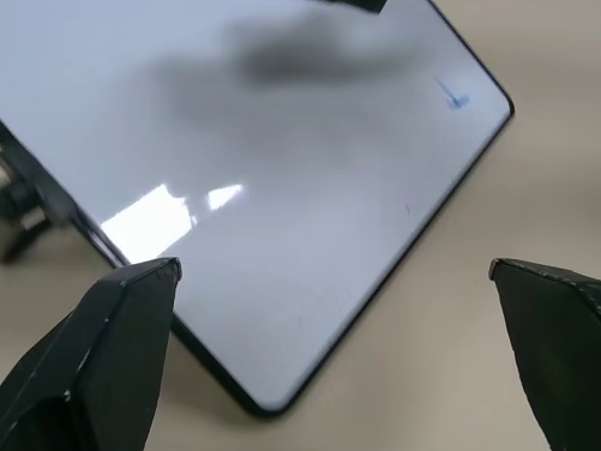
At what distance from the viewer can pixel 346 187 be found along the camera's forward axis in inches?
8.34

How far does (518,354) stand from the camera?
0.092m

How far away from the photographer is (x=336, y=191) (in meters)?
0.209

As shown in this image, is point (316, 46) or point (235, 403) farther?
point (316, 46)

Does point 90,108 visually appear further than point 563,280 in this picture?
Yes

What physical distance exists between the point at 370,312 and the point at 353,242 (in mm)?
31

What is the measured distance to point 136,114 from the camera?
181mm

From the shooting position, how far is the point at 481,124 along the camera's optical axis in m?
0.282

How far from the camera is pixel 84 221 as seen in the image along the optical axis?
0.522 feet

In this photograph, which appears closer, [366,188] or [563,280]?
[563,280]

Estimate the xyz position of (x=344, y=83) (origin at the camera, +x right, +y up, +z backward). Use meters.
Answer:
(0.022, 0.070, -0.233)

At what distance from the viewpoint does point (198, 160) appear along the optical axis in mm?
185

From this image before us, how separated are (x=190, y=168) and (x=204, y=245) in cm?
3.1

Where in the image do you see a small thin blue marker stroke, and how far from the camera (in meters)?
(454, 97), 0.273 meters

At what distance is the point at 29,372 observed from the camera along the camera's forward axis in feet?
0.198

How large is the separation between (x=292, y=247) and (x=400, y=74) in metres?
0.124

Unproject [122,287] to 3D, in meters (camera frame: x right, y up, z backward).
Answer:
(-0.028, -0.010, -0.075)

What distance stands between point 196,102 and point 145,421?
0.143 metres
